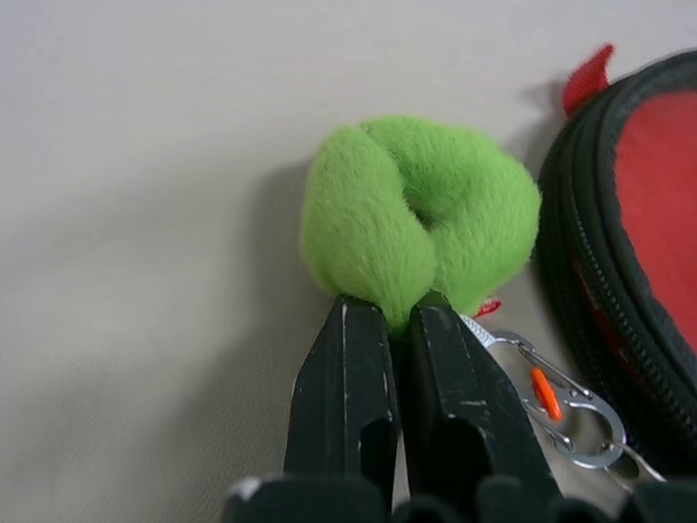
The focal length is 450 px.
Query: Say the depth of the small metal clip near <570, 402>.
A. 8.8 in
B. 18.7 in
C. 4.1 in
Result: C
Query: Estimate the distance between the camera and the surface at <656, 457>.
A. 7.9 in
B. 34.5 in
C. 3.8 in
D. 16.5 in
Result: C
Query: depth from camera for the green charm near <421, 207>
A. 1.1 in
B. 4.1 in
C. 2.1 in
D. 0.5 in
Result: B
Query: How much distance separates the camera from the surface at <532, 395>?
A. 3.0 in
B. 4.2 in
Result: B
Query: distance from camera to the surface at <255, 383>?
A. 1.1 in
B. 2.1 in
C. 3.8 in
D. 0.6 in
Result: C
